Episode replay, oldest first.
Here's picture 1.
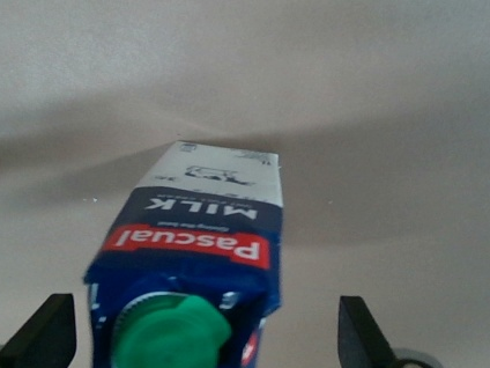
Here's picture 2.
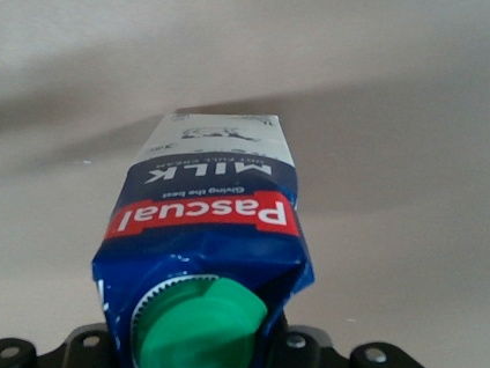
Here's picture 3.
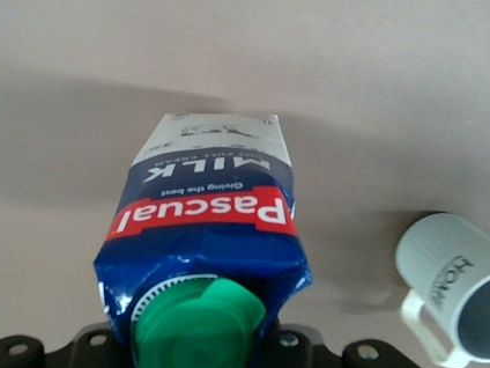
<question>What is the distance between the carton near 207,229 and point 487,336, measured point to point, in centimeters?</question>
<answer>32.8</answer>
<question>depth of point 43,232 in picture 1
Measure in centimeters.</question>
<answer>34.2</answer>
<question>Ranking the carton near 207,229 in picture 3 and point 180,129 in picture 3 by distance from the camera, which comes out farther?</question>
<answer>point 180,129 in picture 3</answer>
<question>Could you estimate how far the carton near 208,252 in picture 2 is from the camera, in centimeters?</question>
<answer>11.6</answer>
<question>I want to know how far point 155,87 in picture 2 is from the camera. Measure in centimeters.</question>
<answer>29.8</answer>
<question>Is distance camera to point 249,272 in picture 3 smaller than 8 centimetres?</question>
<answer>no</answer>
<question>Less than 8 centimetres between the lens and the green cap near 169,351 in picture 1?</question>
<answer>no</answer>
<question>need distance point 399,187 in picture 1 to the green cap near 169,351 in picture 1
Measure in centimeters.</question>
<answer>24.0</answer>
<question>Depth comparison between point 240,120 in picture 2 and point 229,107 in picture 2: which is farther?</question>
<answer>point 229,107 in picture 2</answer>
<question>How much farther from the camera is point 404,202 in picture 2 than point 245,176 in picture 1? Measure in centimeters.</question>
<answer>8.9</answer>
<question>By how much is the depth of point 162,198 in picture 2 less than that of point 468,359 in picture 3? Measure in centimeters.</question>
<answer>21.3</answer>
